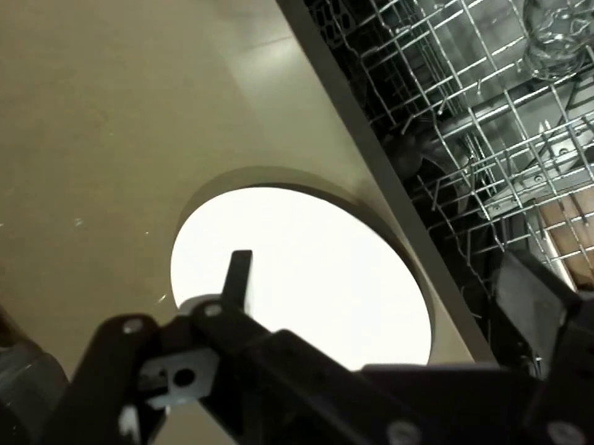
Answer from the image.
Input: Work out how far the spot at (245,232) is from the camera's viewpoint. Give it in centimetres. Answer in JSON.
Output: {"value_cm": 32.1}
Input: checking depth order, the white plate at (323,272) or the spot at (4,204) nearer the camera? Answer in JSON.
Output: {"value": "white plate at (323,272)"}
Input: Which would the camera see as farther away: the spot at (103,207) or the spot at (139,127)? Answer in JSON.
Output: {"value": "spot at (103,207)"}
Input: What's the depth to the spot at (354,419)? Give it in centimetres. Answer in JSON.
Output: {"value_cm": 7.2}
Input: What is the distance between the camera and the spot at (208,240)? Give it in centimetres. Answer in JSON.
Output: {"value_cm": 33.7}
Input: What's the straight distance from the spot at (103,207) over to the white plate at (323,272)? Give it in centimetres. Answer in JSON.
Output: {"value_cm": 20.2}
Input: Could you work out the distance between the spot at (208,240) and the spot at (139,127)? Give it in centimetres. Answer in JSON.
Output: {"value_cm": 9.7}
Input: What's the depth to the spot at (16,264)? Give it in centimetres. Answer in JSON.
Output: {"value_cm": 47.4}
